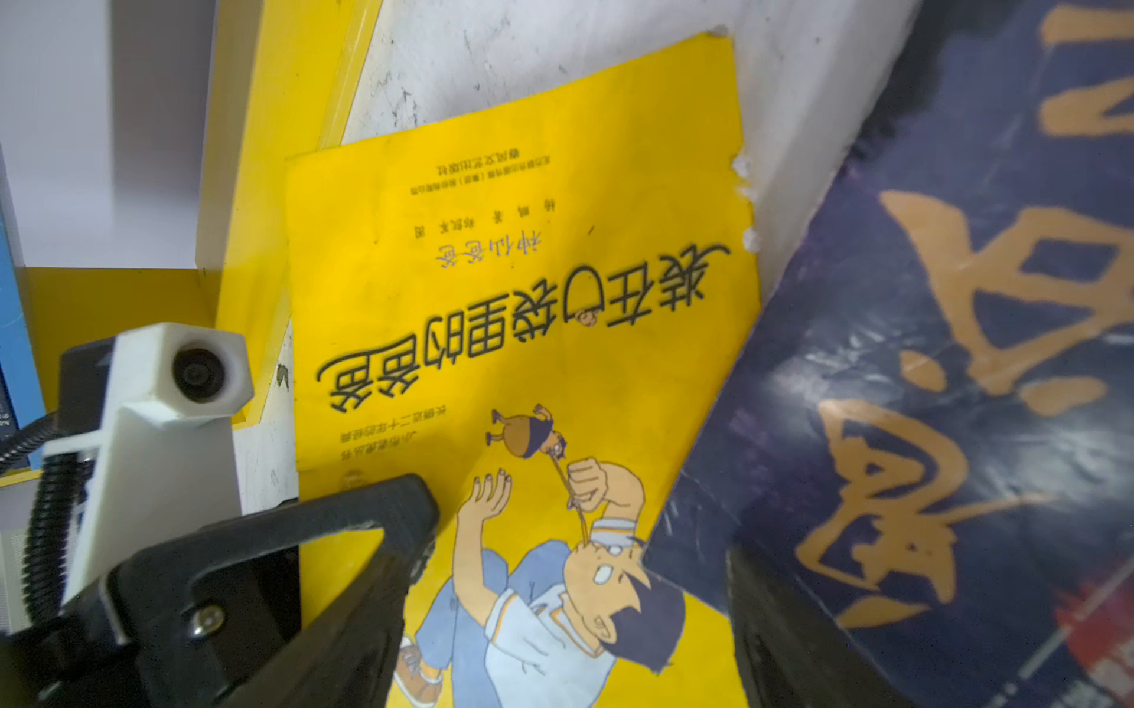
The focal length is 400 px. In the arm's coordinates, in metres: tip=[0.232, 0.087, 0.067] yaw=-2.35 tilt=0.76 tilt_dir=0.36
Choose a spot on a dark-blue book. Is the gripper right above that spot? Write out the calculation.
Dark-blue book: at (951, 367)
Going straight down, the gripper lands at: (596, 535)
Gap right in the image ≈ 0.063 m
Gap up in the image ≈ 0.050 m
Image right, in the arm's axes = (cos(yaw), sin(yaw)) = (cos(-2.35), sin(-2.35)) = (-0.703, -0.711)
Image up, in the arm's axes = (-sin(yaw), cos(yaw)) = (0.711, -0.703)
Move = gap right × image right + gap up × image up = 0.063 × (-0.703, -0.711) + 0.050 × (0.711, -0.703) = (-0.009, -0.080) m
Target = tip + move = (0.232, 0.087) + (-0.009, -0.080) = (0.223, 0.007) m
Length of the move = √((-0.009)² + (-0.080)²) = 0.081 m
Lined up (within 0.02 m)? 0.081 ≥ 0.02, so no
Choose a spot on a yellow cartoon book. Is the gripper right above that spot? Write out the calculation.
Yellow cartoon book: at (522, 294)
Going straight down, the gripper lands at: (596, 535)
Gap right in the image ≈ -0.029 m
Gap up in the image ≈ 0.059 m
Image right, in the arm's axes = (cos(yaw), sin(yaw)) = (cos(-2.35), sin(-2.35)) = (-0.703, -0.711)
Image up, in the arm's axes = (-sin(yaw), cos(yaw)) = (0.711, -0.703)
Move = gap right × image right + gap up × image up = -0.029 × (-0.703, -0.711) + 0.059 × (0.711, -0.703) = (0.062, -0.021) m
Target = tip + move = (0.232, 0.087) + (0.062, -0.021) = (0.294, 0.066) m
Length of the move = √(0.062² + (-0.021)²) = 0.065 m
Lined up (within 0.02 m)? 0.065 ≥ 0.02, so no
